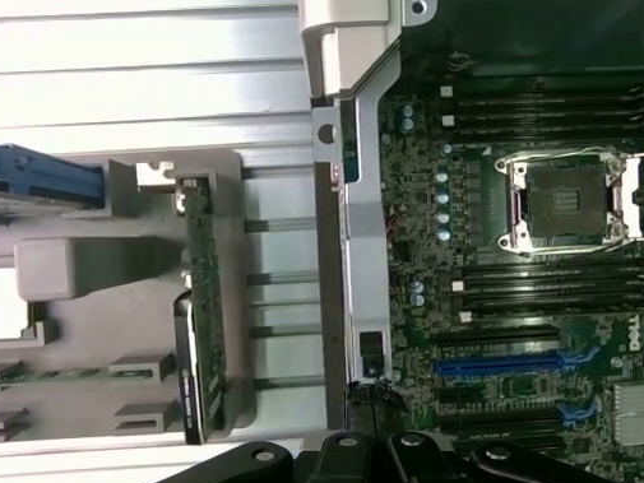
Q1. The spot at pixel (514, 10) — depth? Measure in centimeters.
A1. about 22.9 centimeters

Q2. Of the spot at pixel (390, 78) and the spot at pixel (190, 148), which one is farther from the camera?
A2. the spot at pixel (190, 148)

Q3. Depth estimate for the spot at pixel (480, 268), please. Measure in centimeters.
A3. about 35.4 centimeters

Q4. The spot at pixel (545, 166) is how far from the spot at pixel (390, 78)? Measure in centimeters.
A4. about 18.3 centimeters

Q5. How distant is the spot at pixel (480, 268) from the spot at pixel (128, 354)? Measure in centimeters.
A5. about 26.6 centimeters

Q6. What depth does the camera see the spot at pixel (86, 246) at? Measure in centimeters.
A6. about 25.1 centimeters

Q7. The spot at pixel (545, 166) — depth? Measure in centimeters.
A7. about 35.2 centimeters

